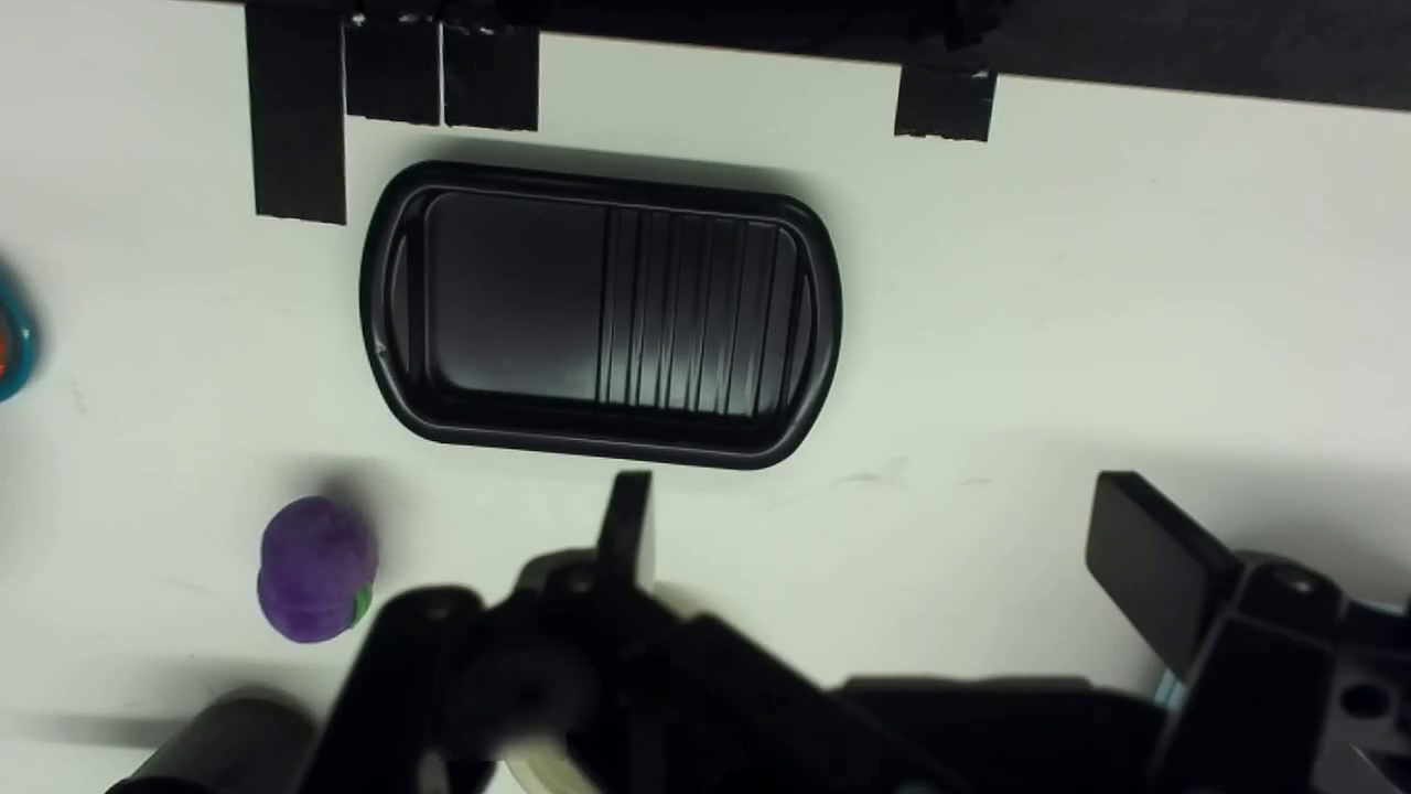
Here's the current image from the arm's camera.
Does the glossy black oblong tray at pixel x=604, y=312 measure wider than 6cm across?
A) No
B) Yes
B) Yes

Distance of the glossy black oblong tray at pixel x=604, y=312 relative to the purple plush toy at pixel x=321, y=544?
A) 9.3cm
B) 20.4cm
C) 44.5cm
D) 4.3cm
B) 20.4cm

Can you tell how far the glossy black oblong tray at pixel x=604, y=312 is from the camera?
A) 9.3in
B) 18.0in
B) 18.0in

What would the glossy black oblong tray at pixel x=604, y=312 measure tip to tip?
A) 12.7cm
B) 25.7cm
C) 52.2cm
B) 25.7cm

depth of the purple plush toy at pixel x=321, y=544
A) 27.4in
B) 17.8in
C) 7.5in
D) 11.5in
B) 17.8in

